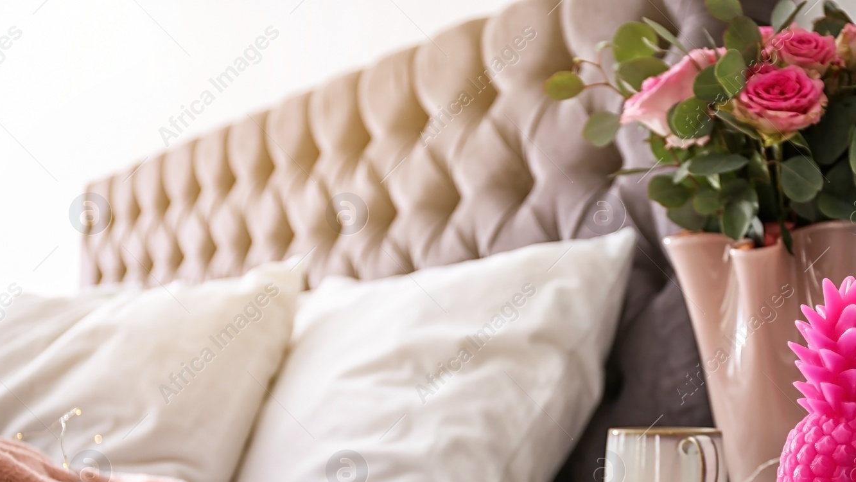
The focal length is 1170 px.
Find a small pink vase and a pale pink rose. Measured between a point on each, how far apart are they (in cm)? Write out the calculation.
Small pink vase: at (761, 334), depth ≈ 100.1 cm
Pale pink rose: at (667, 94), depth ≈ 95.7 cm
Offset across the image ≈ 21.5 cm
Depth offset = 100.1 - 95.7 = 4.4 cm
Distance = √(offset across the image² + depth offset²) = √(21.5² + 4.4²) = 21.9 cm
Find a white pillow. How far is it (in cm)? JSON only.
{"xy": [440, 396], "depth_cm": 115.6}
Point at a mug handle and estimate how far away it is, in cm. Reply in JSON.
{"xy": [703, 478], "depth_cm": 93.6}
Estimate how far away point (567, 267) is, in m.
1.202
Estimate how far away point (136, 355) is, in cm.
131.8
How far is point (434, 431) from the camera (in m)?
1.128
